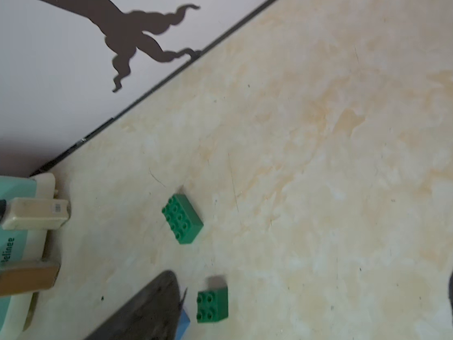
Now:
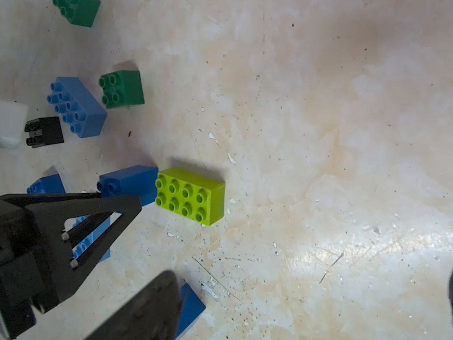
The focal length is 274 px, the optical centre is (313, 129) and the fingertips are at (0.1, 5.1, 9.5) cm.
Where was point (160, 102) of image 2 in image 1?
[243, 318]
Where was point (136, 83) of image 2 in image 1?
[224, 299]
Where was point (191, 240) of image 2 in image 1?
out of view
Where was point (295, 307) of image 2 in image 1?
out of view
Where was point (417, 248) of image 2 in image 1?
out of view
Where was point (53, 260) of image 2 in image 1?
out of view
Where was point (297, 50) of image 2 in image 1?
[365, 290]
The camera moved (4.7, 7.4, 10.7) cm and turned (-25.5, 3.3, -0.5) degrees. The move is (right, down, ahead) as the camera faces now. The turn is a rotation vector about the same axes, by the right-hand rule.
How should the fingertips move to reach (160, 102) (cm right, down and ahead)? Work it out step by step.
In image 1: (243, 318)
Lens distortion: small
Without the rotation = (243, 318) rotated by (25.5, -3.3, 0.5) degrees = (238, 174)
Parallax in x = 238 - 160 = 78 px
Pixels from centre = 238 - 313 = -75 px
Depth = (focal length * move right - pixels from centre * move ahead) / parallax = (274 * 4.7 - (-75) * 10.7) / 78 = (1287.8 - (-802.5)) / 78 = 2090.3 / 78 = 26.8 cm
Right of the camera ~ -14.9 cm
Down from the camera ~ -2.4 cm
From the fingertips = (right, down, depth) - fingertips = (-14.9, -2.4, 26.8) - (0.1, 5.1, 9.5) = (-15.0, -7.5, 17.3) cm
Is that point where the fingertips would close? no
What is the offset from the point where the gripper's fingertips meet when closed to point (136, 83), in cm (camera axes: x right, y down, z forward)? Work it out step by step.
In image 1: (224, 299)
Lens distortion: small
Without the rotation = (224, 299) rotated by (25.5, -3.3, 0.5) degrees = (220, 160)
Parallax in x = 220 - 136 = 84 px
Pixels from centre = 220 - 313 = -93 px
Depth = (focal length * move right - pixels from centre * move ahead) / parallax = (274 * 4.7 - (-93) * 10.7) / 84 = (1287.8 - (-995.1)) / 84 = 2282.9 / 84 = 27.2 cm
Right of the camera ~ -17.7 cm
Down from the camera ~ -4.2 cm
From the fingertips = (right, down, depth) - fingertips = (-17.7, -4.2, 27.2) - (0.1, 5.1, 9.5) = (-17.8, -9.3, 17.7) cm
Is that point where the fingertips would close? no
